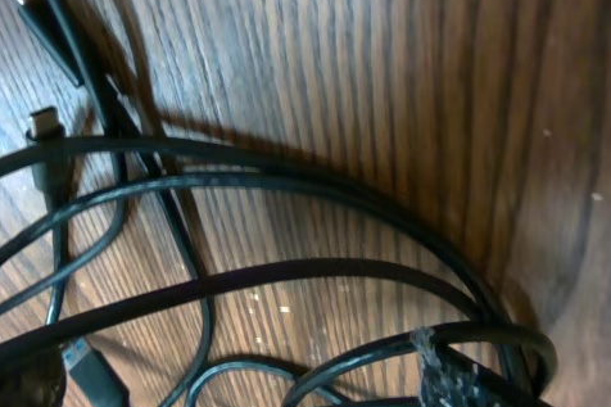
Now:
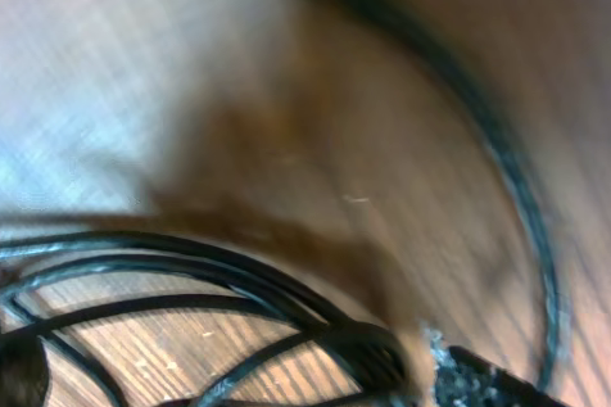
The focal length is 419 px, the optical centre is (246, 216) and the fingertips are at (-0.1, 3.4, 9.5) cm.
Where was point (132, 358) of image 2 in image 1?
[249, 289]
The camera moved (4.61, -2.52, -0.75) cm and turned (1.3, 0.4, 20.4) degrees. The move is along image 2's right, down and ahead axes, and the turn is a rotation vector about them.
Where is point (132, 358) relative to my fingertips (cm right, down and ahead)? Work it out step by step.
Same point in image 1: (249, 289)
Lens distortion: small
With the camera's turn undone = (249, 289) rotated by (-1.3, -0.4, -20.4) degrees = (273, 293)
Shift in x = 273 − 132 = 141 px
Pixels from centre = 273 − 246 = 27 px
Depth = (focal length × move right − pixels from centre × move ahead) ÷ shift = (419 × 4.61 − 27 × (-0.75)) ÷ 141 = (1931.59 − (-20.25)) ÷ 141 = 1951.84 ÷ 141 = 13.8 cm
Right of the camera = (x − centre x) × depth ÷ focal length = (132 − 246) × 13.8 ÷ 419 = -3.8 cm
Down from the camera = (y − centre y) × depth ÷ focal length = (358 − 216) × 13.8 ÷ 419 = 4.7 cm
Offset = (right, down, depth) − fingertips = (-3.8, 4.7, 13.8) − (-0.1, 3.4, 9.5) = (-3.7, 1.3, 4.3) cm
If I closed now, would that point be between the fingertips? no
